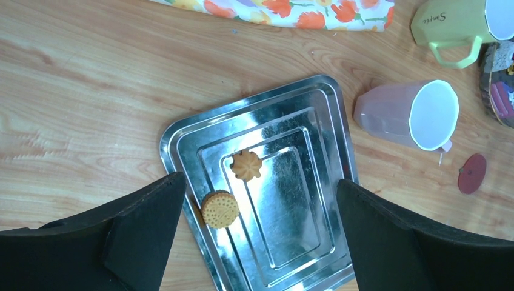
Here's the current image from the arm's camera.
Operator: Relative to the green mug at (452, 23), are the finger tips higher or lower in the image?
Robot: Lower.
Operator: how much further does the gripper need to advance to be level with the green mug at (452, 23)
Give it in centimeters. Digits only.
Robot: 26.9
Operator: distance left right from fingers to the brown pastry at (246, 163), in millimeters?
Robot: 21 to the left
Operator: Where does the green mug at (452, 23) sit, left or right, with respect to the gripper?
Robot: right
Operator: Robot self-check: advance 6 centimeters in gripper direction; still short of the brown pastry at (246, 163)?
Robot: Yes.
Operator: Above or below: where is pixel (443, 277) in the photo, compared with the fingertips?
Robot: Below.
